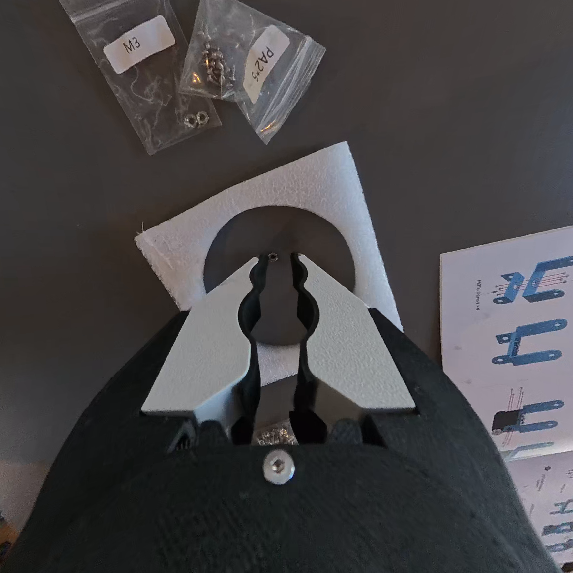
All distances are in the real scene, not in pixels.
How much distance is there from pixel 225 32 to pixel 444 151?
0.117m

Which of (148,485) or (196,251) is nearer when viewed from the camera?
(148,485)

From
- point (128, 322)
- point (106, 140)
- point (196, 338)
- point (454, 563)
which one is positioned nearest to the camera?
point (454, 563)

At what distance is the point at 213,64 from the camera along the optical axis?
11.5cm

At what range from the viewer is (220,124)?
12.8cm

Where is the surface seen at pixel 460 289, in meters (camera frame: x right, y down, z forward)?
(0.110, 0.001, 0.170)

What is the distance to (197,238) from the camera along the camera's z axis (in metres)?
0.138

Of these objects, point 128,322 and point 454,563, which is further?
point 128,322

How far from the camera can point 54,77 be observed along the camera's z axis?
0.381ft

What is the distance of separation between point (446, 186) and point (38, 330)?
259 millimetres

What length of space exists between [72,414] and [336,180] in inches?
9.51

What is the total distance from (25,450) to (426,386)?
29.3cm

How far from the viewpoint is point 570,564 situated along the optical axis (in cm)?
32.4

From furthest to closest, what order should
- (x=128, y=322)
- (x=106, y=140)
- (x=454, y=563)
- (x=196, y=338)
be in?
(x=128, y=322)
(x=106, y=140)
(x=196, y=338)
(x=454, y=563)

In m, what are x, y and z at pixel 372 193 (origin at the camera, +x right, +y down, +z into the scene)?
(0.047, -0.052, 0.145)

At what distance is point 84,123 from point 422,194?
0.574 ft

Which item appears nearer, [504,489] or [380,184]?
[504,489]

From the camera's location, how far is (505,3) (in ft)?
0.379

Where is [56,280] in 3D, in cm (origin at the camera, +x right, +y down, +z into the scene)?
(-13.5, -0.4, 15.4)

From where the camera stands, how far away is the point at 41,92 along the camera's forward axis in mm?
118

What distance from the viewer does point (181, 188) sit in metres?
0.138

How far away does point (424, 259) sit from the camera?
0.532ft

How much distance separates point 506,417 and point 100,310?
0.296 m
